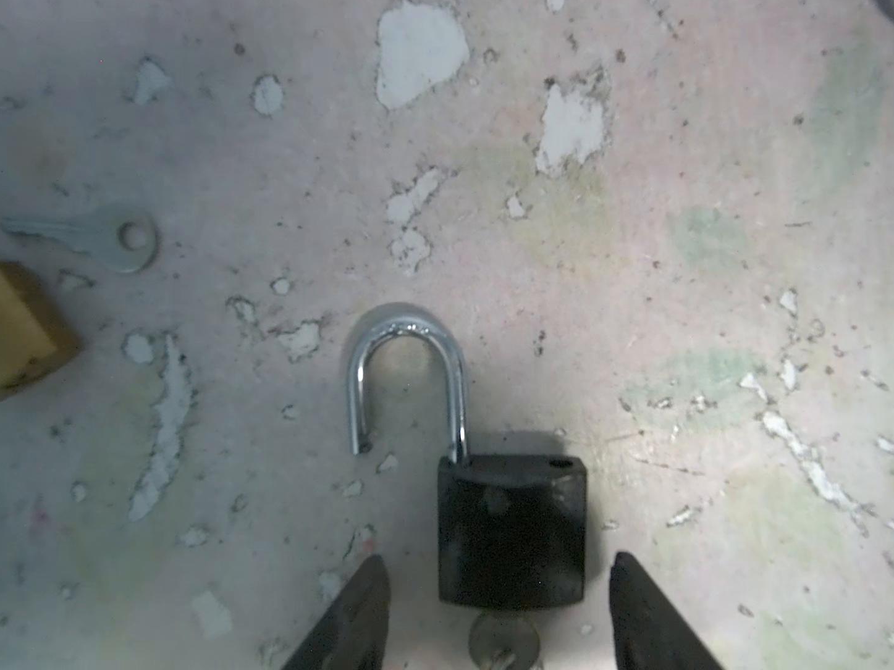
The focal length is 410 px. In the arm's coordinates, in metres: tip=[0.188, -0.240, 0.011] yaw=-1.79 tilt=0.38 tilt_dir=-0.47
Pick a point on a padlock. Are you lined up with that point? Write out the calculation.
Padlock: pixel (2, 297)
Where the gripper would land: (491, 575)
Gap right in the picture ≈ -0.095 m
Gap up in the picture ≈ 0.060 m
Picture right, in the arm's axes = (cos(yaw), sin(yaw)) = (cos(-1.79), sin(-1.79)) = (-0.217, -0.976)
Picture up, in the arm's axes = (-sin(yaw), cos(yaw)) = (0.976, -0.217)
Move = gap right × picture right + gap up × picture up = -0.095 × (-0.217, -0.976) + 0.060 × (0.976, -0.217) = (0.079, 0.080) m
Target = tip + move = (0.188, -0.240) + (0.079, 0.080) = (0.267, -0.160) m
Length of the move = √(0.079² + 0.080²) = 0.112 m
Lined up (within 0.02 m)? 0.112 ≥ 0.02, so no
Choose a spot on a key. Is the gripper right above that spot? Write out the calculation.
Key: pixel (113, 233)
Where the gripper would land: (491, 575)
Gap right in the picture ≈ -0.078 m
Gap up in the picture ≈ 0.072 m
Picture right, in the arm's axes = (cos(yaw), sin(yaw)) = (cos(-1.79), sin(-1.79)) = (-0.217, -0.976)
Picture up, in the arm's axes = (-sin(yaw), cos(yaw)) = (0.976, -0.217)
Move = gap right × picture right + gap up × picture up = -0.078 × (-0.217, -0.976) + 0.072 × (0.976, -0.217) = (0.087, 0.061) m
Target = tip + move = (0.188, -0.240) + (0.087, 0.061) = (0.275, -0.179) m
Length of the move = √(0.087² + 0.061²) = 0.106 m
Lined up (within 0.02 m)? 0.106 ≥ 0.02, so no
